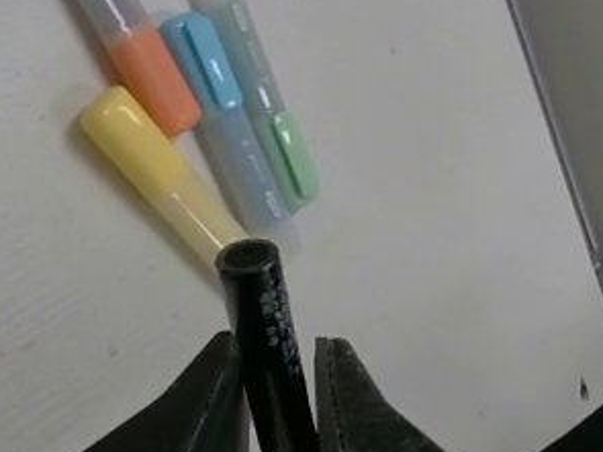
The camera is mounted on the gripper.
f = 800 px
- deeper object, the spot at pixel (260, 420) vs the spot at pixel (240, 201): spot at pixel (240, 201)
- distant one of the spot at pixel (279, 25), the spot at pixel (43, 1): spot at pixel (279, 25)
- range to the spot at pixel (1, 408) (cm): 26.3
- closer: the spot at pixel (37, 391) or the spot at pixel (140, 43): spot at pixel (37, 391)
